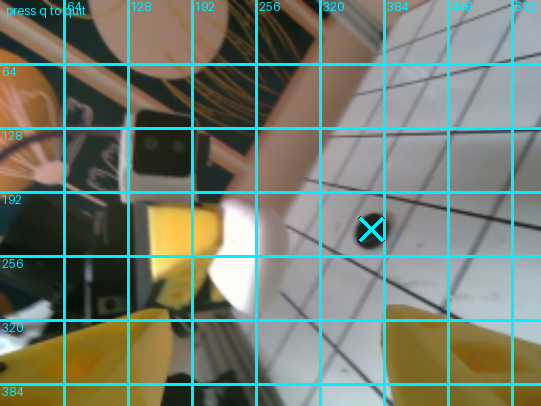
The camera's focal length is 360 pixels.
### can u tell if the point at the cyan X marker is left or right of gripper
Right.

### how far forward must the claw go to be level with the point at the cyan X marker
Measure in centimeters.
About 31.3 cm.

